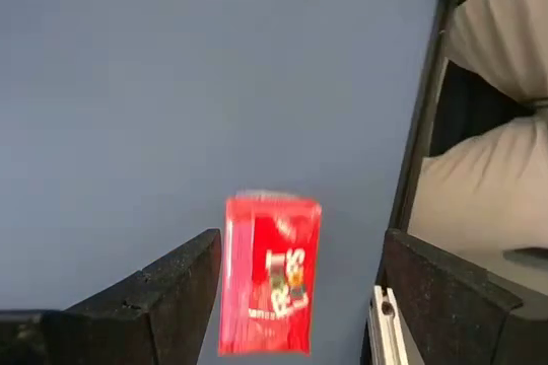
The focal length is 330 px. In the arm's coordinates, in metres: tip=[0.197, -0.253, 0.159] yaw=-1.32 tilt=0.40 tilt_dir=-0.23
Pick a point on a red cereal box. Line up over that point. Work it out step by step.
Red cereal box: pixel (272, 221)
Where the gripper would land: (276, 226)
Error right in the picture ≈ -0.001 m
Error up in the picture ≈ 0.002 m
Picture right, in the arm's axes = (cos(yaw), sin(yaw)) = (cos(-1.32), sin(-1.32)) = (0.248, -0.969)
Picture up, in the arm's axes = (-sin(yaw), cos(yaw)) = (0.969, 0.248)
Move = error right × picture right + error up × picture up = -0.001 × (0.248, -0.969) + 0.002 × (0.969, 0.248) = (0.002, 0.001) m
Target = tip + move = (0.197, -0.253) + (0.002, 0.001) = (0.199, -0.252) m
Distance to move = √(0.002² + 0.001²) = 0.002 m
Lined up to begin with (within 0.02 m)? 0.002 < 0.02, so yes
